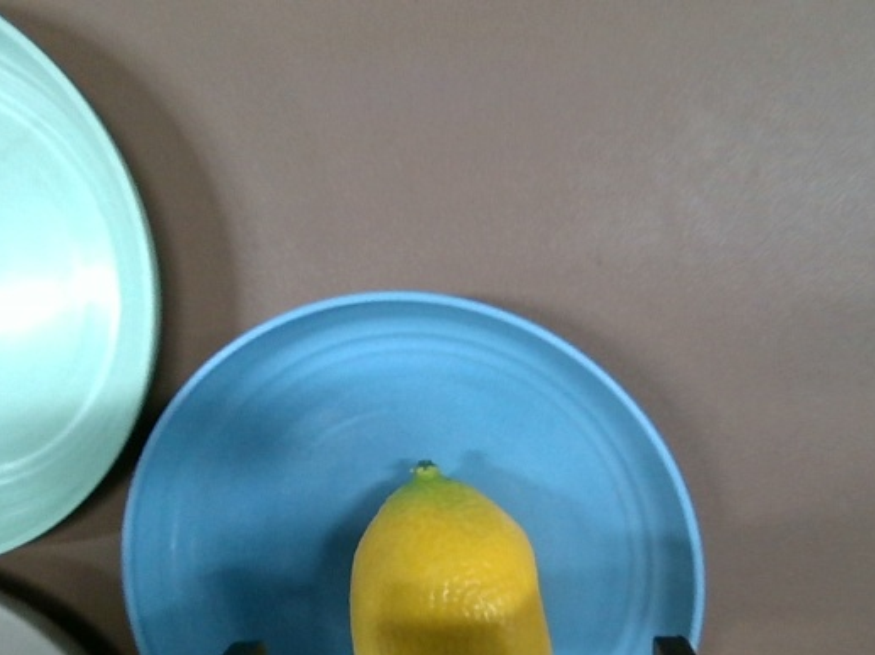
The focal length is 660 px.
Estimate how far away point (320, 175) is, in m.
0.22
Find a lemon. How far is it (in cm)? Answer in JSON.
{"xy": [451, 613], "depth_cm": 17.6}
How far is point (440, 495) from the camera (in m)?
0.20
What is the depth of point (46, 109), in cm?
21.2
